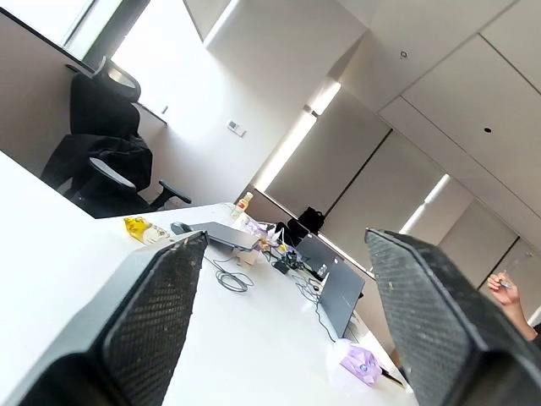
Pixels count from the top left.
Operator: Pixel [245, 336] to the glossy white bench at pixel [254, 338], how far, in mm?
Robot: 24mm or so.
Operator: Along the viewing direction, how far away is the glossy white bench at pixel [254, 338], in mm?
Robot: Roughly 544mm.
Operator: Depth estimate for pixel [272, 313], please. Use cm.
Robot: About 73.2cm.
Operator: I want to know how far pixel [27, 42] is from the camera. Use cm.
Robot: Its depth is about 96.5cm.
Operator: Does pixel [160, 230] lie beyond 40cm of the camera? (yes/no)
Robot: Yes.
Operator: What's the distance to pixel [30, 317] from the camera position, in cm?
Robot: It's roughly 27.3cm from the lens.
